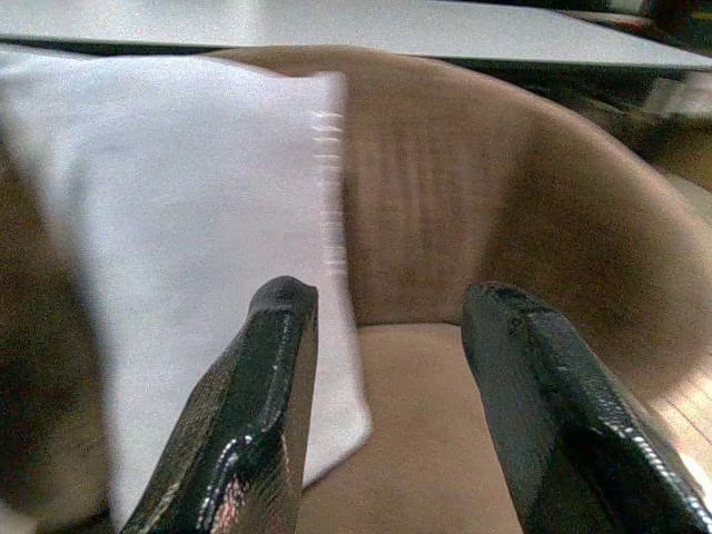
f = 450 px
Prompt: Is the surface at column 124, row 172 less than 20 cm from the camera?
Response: no

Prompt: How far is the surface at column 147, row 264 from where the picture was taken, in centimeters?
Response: 36.3

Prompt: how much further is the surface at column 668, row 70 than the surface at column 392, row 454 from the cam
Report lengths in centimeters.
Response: 42.1

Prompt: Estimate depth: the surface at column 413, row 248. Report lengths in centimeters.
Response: 64.2

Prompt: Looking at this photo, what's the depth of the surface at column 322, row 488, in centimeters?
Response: 44.5

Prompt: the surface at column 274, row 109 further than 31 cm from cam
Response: yes

